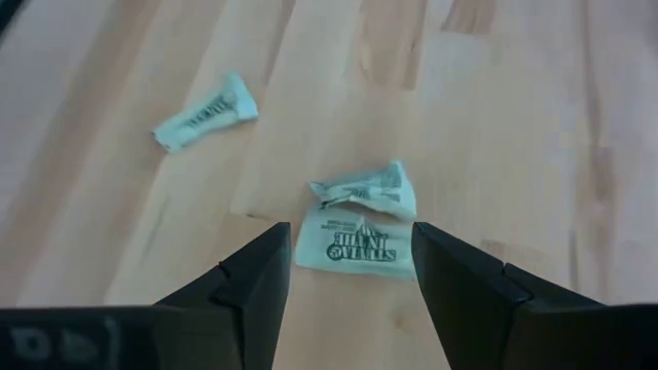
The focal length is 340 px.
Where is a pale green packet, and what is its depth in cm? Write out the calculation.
Location: (348, 245)
Edge pixels: (354, 272), (362, 215)
Span in pixels = sqrt((362 - 354)**2 + (272 - 215)**2) = 58 px
Physical span ~ 2.8 cm
Distance = focal length * physical span / span in pixels = 340 * 2.8 / 58 = 16.4 cm
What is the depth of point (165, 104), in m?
0.201
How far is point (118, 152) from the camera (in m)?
0.191
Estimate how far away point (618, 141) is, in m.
0.182
